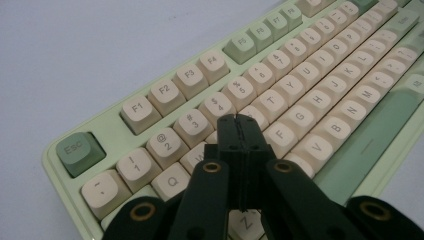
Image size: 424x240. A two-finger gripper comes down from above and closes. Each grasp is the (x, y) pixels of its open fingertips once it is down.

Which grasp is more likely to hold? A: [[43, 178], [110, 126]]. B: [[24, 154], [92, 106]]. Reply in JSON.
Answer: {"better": "A", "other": "misses"}

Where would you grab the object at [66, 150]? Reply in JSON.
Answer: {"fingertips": [[43, 176], [115, 133]]}

